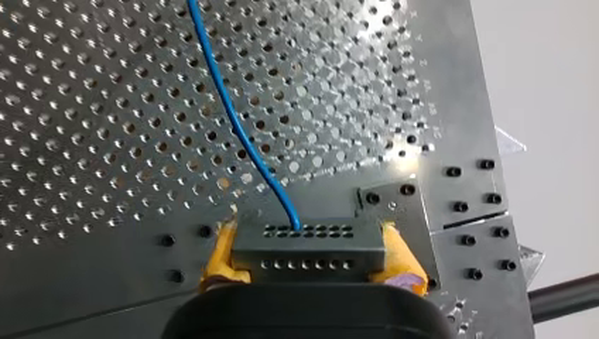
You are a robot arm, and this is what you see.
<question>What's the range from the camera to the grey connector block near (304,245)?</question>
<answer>About 4.4 inches.</answer>
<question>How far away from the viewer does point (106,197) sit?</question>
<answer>About 13.4 inches.</answer>
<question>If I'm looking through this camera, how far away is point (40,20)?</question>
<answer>About 12.8 inches.</answer>
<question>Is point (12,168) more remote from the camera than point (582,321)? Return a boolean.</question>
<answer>False</answer>
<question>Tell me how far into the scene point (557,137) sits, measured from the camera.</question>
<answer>About 15.8 inches.</answer>
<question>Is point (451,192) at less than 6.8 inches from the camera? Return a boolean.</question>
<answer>False</answer>
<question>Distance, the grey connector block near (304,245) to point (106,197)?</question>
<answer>About 10.9 inches.</answer>
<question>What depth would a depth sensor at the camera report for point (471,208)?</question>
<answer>About 14.3 inches.</answer>
